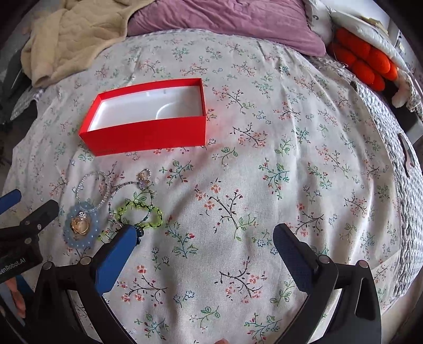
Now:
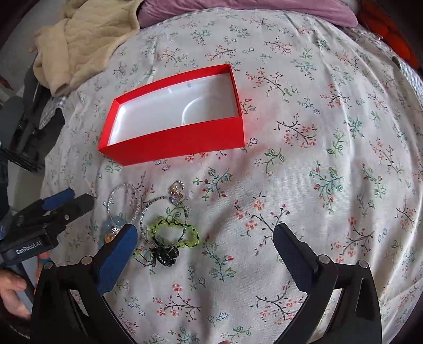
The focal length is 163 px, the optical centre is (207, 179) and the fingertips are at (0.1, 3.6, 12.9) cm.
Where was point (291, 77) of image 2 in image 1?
[250, 94]
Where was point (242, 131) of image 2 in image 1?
[204, 132]
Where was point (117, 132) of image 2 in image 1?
[97, 122]
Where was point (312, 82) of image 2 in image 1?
[267, 99]
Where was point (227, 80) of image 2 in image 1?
[196, 91]
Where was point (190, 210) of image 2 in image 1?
[155, 194]
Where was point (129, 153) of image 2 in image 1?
[105, 142]
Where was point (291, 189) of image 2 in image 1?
[243, 178]
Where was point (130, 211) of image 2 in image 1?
[98, 196]
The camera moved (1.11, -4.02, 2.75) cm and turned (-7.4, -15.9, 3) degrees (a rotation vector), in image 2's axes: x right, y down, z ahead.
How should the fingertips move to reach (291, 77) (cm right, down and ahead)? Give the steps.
In image 1: (250, 94)
Lens distortion: too large to triangulate
Estimated depth: about 18.9 cm
Right of the camera: about 13.0 cm
Down from the camera: about -15.7 cm
From the fingertips = (right, down, depth) - fingertips = (13.0, -15.7, 18.9) - (0.1, 3.6, 12.9) = (12.9, -19.3, 6.0) cm
Would the fingertips close on that exact spot? no
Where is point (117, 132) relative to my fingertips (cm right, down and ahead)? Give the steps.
In image 1: (97, 122)
Lens distortion: too large to triangulate
Estimated depth: about 20.0 cm
Right of the camera: about -12.7 cm
Down from the camera: about -6.6 cm
From the fingertips = (right, down, depth) - fingertips = (-12.7, -6.6, 20.0) - (0.1, 3.6, 12.9) = (-12.8, -10.2, 7.1) cm
Would the fingertips close on that exact spot? no
